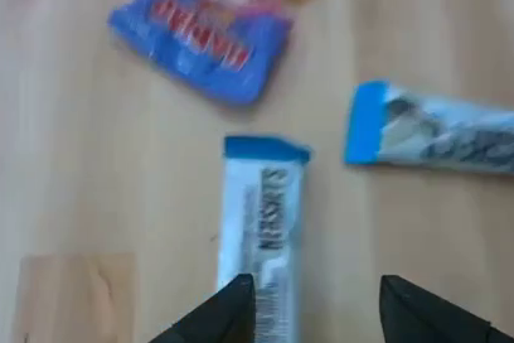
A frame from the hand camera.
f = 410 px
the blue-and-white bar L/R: left
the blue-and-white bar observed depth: 6 inches
